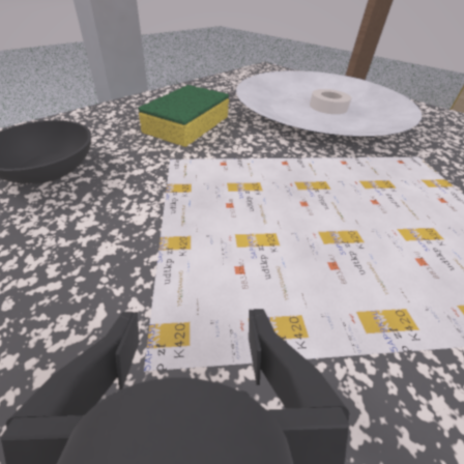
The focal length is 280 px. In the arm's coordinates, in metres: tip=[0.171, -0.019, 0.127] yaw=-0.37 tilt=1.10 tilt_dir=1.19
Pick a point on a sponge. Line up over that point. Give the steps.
Sponge: pixel (183, 114)
Where the gripper would land if lowered straight down: (195, 352)
Error right in the picture ≈ -0.025 m
Error up in the picture ≈ 0.245 m
Picture right, in the arm's axes = (cos(yaw), sin(yaw)) = (cos(-0.37), sin(-0.37)) = (0.932, -0.362)
Picture up, in the arm's axes = (-sin(yaw), cos(yaw)) = (0.362, 0.932)
Move = error right × picture right + error up × picture up = -0.025 × (0.932, -0.362) + 0.245 × (0.362, 0.932) = (0.065, 0.237) m
Target = tip + move = (0.171, -0.019) + (0.065, 0.237) = (0.236, 0.218) m
Length of the move = √(0.065² + 0.237²) = 0.246 m
Already lined up (within 0.02 m)? 0.246 ≥ 0.02, so no
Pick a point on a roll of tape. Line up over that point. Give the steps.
Roll of tape: pixel (329, 104)
Where the gripper would land if lowered straight down: (195, 352)
Error right in the picture ≈ 0.183 m
Error up in the picture ≈ 0.334 m
Picture right, in the arm's axes = (cos(yaw), sin(yaw)) = (cos(-0.37), sin(-0.37)) = (0.932, -0.362)
Picture up, in the arm's axes = (-sin(yaw), cos(yaw)) = (0.362, 0.932)
Move = error right × picture right + error up × picture up = 0.183 × (0.932, -0.362) + 0.334 × (0.362, 0.932) = (0.291, 0.245) m
Target = tip + move = (0.171, -0.019) + (0.291, 0.245) = (0.462, 0.226) m
Length of the move = √(0.291² + 0.245²) = 0.380 m
Already lined up (within 0.02 m)? 0.380 ≥ 0.02, so no
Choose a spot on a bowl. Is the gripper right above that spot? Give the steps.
Bowl: pixel (34, 151)
Where the gripper would land if lowered straight down: (195, 352)
Error right in the picture ≈ -0.182 m
Error up in the picture ≈ 0.200 m
Picture right, in the arm's axes = (cos(yaw), sin(yaw)) = (cos(-0.37), sin(-0.37)) = (0.932, -0.362)
Picture up, in the arm's axes = (-sin(yaw), cos(yaw)) = (0.362, 0.932)
Move = error right × picture right + error up × picture up = -0.182 × (0.932, -0.362) + 0.200 × (0.362, 0.932) = (-0.097, 0.252) m
Target = tip + move = (0.171, -0.019) + (-0.097, 0.252) = (0.074, 0.233) m
Length of the move = √((-0.097)² + 0.252²) = 0.270 m
Lined up (within 0.02 m)? 0.270 ≥ 0.02, so no
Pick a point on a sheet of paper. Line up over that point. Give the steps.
Sheet of paper: pixel (324, 261)
Where the gripper would land if lowered straight down: (195, 352)
Error right in the picture ≈ 0.093 m
Error up in the picture ≈ 0.062 m
Picture right, in the arm's axes = (cos(yaw), sin(yaw)) = (cos(-0.37), sin(-0.37)) = (0.932, -0.362)
Picture up, in the arm's axes = (-sin(yaw), cos(yaw)) = (0.362, 0.932)
Move = error right × picture right + error up × picture up = 0.093 × (0.932, -0.362) + 0.062 × (0.362, 0.932) = (0.109, 0.024) m
Target = tip + move = (0.171, -0.019) + (0.109, 0.024) = (0.280, 0.005) m
Length of the move = √(0.109² + 0.024²) = 0.112 m
Already lined up (within 0.02 m)? 0.112 ≥ 0.02, so no
